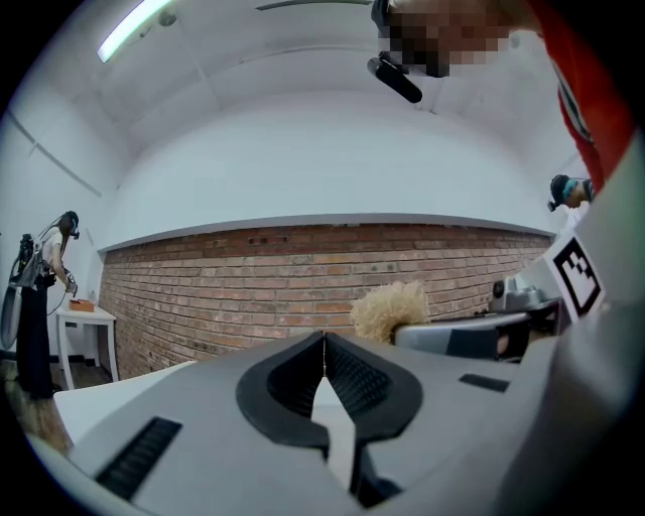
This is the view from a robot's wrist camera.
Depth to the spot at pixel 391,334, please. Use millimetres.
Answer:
109
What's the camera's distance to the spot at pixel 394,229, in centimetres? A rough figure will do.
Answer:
78
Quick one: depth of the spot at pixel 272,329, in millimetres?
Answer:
656
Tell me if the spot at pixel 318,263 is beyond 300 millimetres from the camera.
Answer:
yes
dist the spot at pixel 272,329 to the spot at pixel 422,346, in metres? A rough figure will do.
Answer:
0.70
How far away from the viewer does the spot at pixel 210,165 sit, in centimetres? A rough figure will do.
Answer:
81
